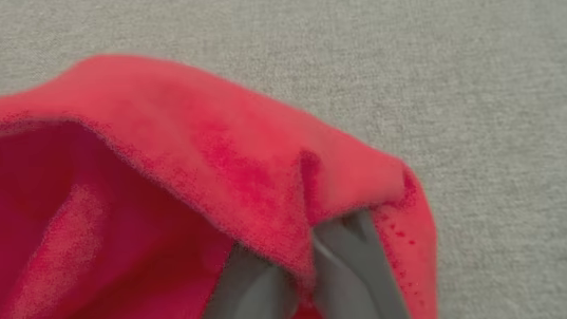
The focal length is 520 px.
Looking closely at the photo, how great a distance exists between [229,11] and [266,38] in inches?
1.17

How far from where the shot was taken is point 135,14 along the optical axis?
241 mm

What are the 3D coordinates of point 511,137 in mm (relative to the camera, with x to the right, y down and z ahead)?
(68, -7, 155)

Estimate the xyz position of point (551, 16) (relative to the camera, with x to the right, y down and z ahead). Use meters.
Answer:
(0.099, -0.053, 0.186)

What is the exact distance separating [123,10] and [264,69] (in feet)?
0.31

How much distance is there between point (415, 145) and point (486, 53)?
0.05 metres

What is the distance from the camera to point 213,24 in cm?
22.1

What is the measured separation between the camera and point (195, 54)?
21.0 centimetres

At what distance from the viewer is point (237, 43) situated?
208mm

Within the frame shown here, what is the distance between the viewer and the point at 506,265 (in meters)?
0.13

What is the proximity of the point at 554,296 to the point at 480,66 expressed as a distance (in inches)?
3.22

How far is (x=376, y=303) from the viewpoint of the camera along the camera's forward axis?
0.225 ft

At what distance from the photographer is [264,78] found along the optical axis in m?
0.19

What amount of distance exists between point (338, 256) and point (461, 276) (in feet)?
0.23

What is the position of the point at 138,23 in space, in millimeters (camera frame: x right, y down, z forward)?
(-65, -61, 233)

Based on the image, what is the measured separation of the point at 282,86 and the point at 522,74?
0.08m

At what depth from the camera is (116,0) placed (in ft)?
0.83

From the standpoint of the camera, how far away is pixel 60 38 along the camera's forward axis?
0.24 meters
